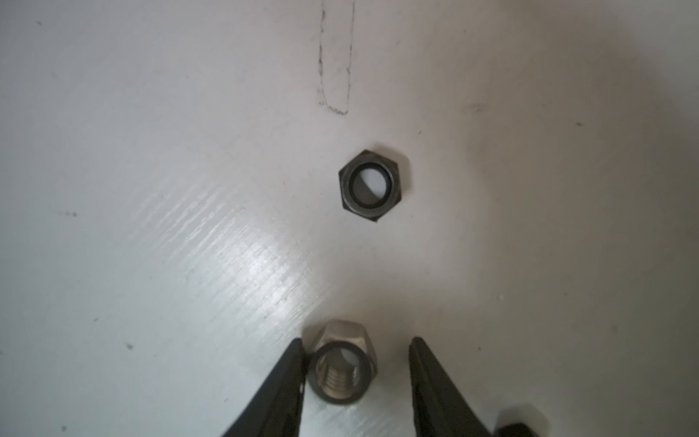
1. Could you tell me how far apart the silver nut at <343, 368> and the dark nut at <374, 184> really are?
A. 42 millimetres B. 109 millimetres C. 68 millimetres
C. 68 millimetres
2. Depth estimate for the silver nut at <343, 368>, please.
A. 95 millimetres B. 52 millimetres
A. 95 millimetres
3. At what distance from the camera does point <532, 347> appear?
A. 174 millimetres B. 97 millimetres
B. 97 millimetres
4. I need the actual distance from point <268, 17> to point <532, 347>, not the on-screen one.
A. 75 millimetres B. 156 millimetres
B. 156 millimetres
5. Tell me the distance from the viewpoint to the dark nut at <374, 184>.
A. 93 millimetres B. 51 millimetres C. 28 millimetres D. 15 millimetres
A. 93 millimetres
6. Quick one: depth of point <464, 198>?
A. 94 millimetres B. 50 millimetres C. 177 millimetres D. 334 millimetres
A. 94 millimetres
